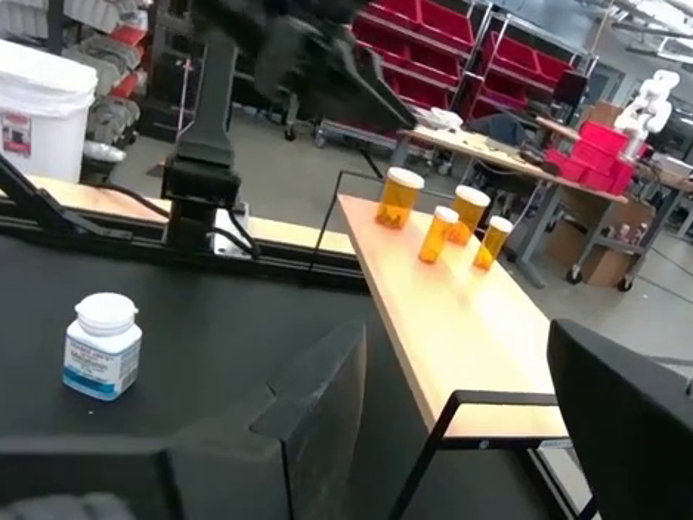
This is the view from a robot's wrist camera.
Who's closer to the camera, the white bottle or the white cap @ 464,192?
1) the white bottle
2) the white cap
1)
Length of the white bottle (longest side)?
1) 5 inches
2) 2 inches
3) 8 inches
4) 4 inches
4)
